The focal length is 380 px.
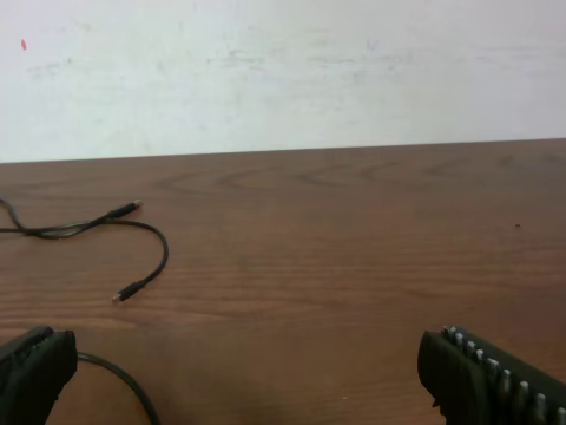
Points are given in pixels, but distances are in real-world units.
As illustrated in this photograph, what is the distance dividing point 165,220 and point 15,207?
0.631 ft

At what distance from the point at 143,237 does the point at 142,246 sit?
0.01m

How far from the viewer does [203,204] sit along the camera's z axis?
1.558 feet

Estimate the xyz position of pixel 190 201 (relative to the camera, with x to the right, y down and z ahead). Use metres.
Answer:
(-0.118, -0.014, 0.479)

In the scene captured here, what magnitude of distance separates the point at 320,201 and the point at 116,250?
253mm

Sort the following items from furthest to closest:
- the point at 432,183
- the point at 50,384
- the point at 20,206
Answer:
the point at 432,183 > the point at 20,206 > the point at 50,384

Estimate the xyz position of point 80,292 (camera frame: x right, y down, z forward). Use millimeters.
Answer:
(-184, 72, 332)

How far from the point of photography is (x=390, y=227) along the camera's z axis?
0.46 metres

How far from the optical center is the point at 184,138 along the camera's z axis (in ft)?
1.92

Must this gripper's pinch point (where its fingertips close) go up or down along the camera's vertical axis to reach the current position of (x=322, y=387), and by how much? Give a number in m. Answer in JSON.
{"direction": "down", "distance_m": 0.090}

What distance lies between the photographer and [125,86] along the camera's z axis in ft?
1.74

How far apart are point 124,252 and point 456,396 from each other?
0.36 meters

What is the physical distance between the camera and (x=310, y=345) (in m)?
0.30

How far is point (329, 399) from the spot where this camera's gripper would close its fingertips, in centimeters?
19.9

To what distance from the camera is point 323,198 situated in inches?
19.82

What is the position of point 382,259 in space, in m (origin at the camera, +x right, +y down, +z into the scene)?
(0.101, 0.048, 0.403)

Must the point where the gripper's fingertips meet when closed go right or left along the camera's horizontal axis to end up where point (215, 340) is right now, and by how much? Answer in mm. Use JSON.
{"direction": "left", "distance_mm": 45}

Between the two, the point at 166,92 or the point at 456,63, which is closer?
the point at 166,92

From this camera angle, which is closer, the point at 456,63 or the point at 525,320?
the point at 525,320

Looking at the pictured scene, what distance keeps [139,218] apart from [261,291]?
0.601ft

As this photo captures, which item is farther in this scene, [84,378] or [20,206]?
[20,206]

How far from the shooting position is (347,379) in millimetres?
280

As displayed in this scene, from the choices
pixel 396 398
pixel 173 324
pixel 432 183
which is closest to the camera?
pixel 396 398

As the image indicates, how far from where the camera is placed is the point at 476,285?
0.38 meters

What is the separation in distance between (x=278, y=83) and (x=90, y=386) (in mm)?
466

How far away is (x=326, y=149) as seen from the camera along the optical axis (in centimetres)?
64.5

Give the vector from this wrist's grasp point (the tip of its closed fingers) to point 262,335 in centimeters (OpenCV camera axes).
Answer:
(-0.8, 6.5, 21.2)
